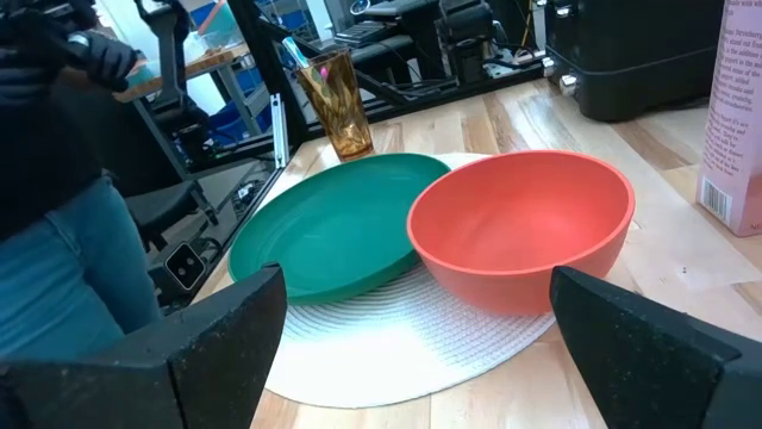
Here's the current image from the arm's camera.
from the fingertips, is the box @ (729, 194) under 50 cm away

Yep

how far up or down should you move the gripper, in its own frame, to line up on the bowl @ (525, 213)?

Down 5.8 cm

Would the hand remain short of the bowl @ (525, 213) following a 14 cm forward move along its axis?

Yep

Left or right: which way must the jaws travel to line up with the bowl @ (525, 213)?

right

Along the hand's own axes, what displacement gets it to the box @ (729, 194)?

Right 23.5 cm, down 2.5 cm, forward 16.5 cm

